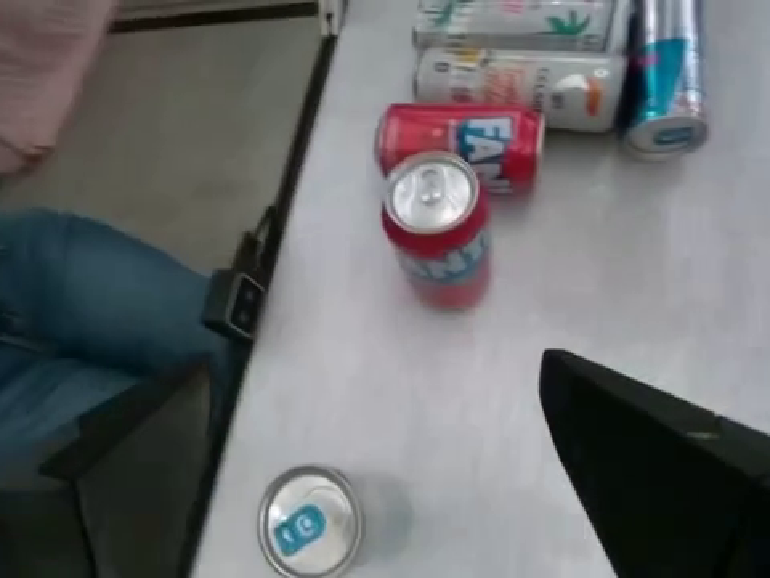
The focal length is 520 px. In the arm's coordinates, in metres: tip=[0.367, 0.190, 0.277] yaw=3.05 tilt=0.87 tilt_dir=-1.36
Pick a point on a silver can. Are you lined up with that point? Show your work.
Silver can: at (310, 511)
Spot straight below the gripper: (492, 491)
Error right in the picture ≈ -0.075 m
Error up in the picture ≈ -0.018 m
Picture right, in the arm's axes = (cos(yaw), sin(yaw)) = (cos(3.05), sin(3.05)) = (-0.996, 0.091)
Picture up, in the arm's axes = (-sin(yaw), cos(yaw)) = (-0.091, -0.996)
Move = error right × picture right + error up × picture up = -0.075 × (-0.996, 0.091) + (-0.018) × (-0.091, -0.996) = (0.076, 0.011) m
Goal = tip + move = (0.367, 0.190) + (0.076, 0.011) = (0.443, 0.201) m
Distance to move = √(0.076² + 0.011²) = 0.077 m
Lined up (within 0.02 m)? 0.077 ≥ 0.02, so no
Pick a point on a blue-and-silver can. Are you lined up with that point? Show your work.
Blue-and-silver can: at (666, 127)
Spot straight below the gripper: (492, 491)
Error right in the picture ≈ 0.150 m
Error up in the picture ≈ 0.232 m
Picture right, in the arm's axes = (cos(yaw), sin(yaw)) = (cos(3.05), sin(3.05)) = (-0.996, 0.091)
Picture up, in the arm's axes = (-sin(yaw), cos(yaw)) = (-0.091, -0.996)
Move = error right × picture right + error up × picture up = 0.150 × (-0.996, 0.091) + 0.232 × (-0.091, -0.996) = (-0.171, -0.217) m
Goal = tip + move = (0.367, 0.190) + (-0.171, -0.217) = (0.196, -0.027) m
Distance to move = √((-0.171)² + (-0.217)²) = 0.276 m
Lined up (within 0.02 m)? 0.276 ≥ 0.02, so no
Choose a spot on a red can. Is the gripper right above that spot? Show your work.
Red can: at (488, 134)
Spot straight below the gripper: (492, 491)
Error right in the picture ≈ 0.031 m
Error up in the picture ≈ 0.232 m
Picture right, in the arm's axes = (cos(yaw), sin(yaw)) = (cos(3.05), sin(3.05)) = (-0.996, 0.091)
Picture up, in the arm's axes = (-sin(yaw), cos(yaw)) = (-0.091, -0.996)
Move = error right × picture right + error up × picture up = 0.031 × (-0.996, 0.091) + 0.232 × (-0.091, -0.996) = (-0.052, -0.228) m
Goal = tip + move = (0.367, 0.190) + (-0.052, -0.228) = (0.315, -0.038) m
Distance to move = √((-0.052)² + (-0.228)²) = 0.234 m
Lined up (within 0.02 m)? 0.234 ≥ 0.02, so no
